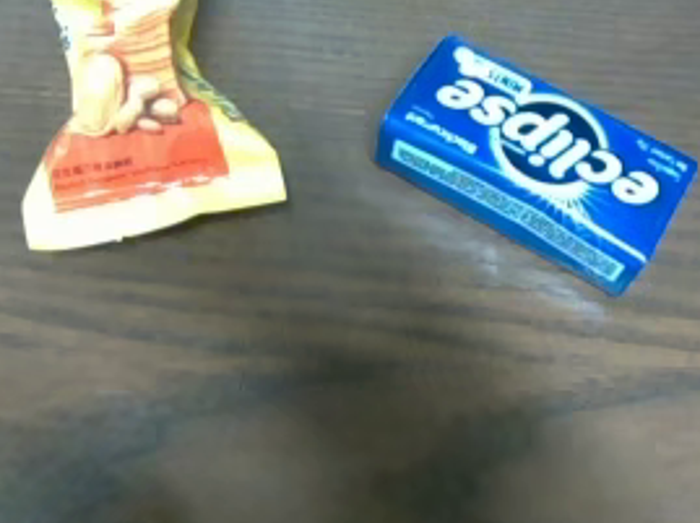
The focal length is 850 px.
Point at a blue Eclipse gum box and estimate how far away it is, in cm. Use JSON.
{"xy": [506, 147], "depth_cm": 21.5}
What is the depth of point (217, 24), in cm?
25.6
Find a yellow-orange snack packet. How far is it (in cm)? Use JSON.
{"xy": [157, 160], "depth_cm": 21.0}
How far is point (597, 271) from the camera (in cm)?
21.9
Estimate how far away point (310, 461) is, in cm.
20.5
